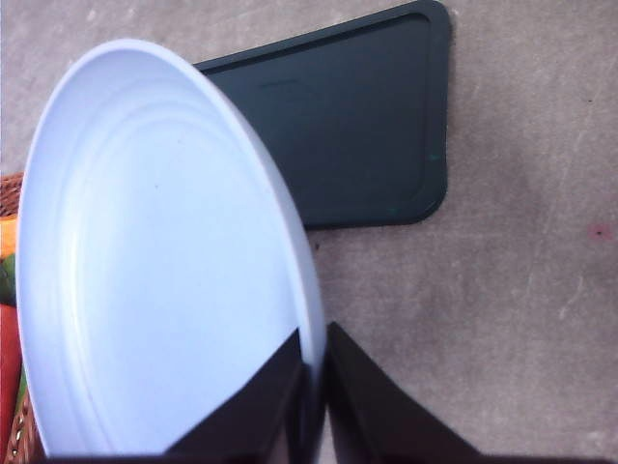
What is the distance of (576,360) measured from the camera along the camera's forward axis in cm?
20.7

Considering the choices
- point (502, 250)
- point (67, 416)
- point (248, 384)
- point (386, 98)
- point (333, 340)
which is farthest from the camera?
point (386, 98)

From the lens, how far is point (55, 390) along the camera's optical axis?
0.676 feet

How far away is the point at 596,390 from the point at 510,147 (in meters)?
0.133

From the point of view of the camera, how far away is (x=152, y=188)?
0.181 m

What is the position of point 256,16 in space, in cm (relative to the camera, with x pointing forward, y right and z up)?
(39.6, -5.5, 19.3)

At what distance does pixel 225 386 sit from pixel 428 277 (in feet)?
0.452

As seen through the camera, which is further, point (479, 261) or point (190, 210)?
point (479, 261)

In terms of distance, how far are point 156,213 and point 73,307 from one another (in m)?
0.079

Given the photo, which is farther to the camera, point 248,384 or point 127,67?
point 127,67

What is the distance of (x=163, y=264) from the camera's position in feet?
0.597

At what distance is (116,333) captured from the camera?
0.205m

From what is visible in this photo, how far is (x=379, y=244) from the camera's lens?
0.892 feet

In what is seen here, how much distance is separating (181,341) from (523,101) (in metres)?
0.229

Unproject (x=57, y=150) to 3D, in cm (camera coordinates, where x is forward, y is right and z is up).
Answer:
(19.3, -11.4, 3.5)

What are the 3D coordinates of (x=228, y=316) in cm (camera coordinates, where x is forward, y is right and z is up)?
(15.6, -3.2, -3.1)

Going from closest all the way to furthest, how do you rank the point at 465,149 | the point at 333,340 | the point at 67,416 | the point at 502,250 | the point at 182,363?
1. the point at 333,340
2. the point at 182,363
3. the point at 67,416
4. the point at 502,250
5. the point at 465,149

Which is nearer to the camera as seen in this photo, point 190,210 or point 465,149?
point 190,210

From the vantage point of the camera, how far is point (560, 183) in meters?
0.235

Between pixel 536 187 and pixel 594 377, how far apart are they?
0.100 meters

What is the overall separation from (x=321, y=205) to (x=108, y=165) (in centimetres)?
13.8

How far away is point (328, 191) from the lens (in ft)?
0.966

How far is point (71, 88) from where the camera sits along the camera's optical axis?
0.554 ft
